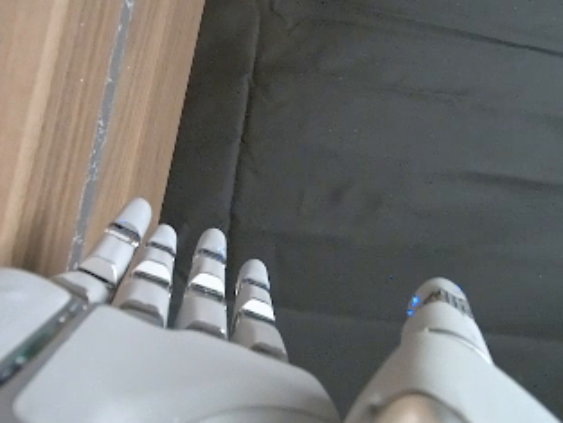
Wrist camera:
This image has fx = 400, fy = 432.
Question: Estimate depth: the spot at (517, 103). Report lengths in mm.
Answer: 571

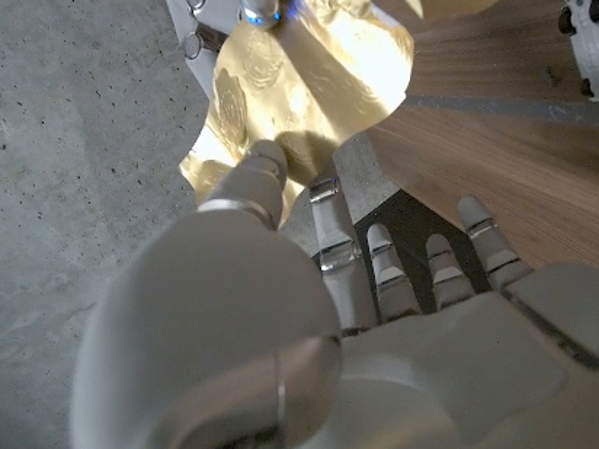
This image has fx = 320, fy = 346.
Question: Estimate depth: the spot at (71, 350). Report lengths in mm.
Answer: 1013

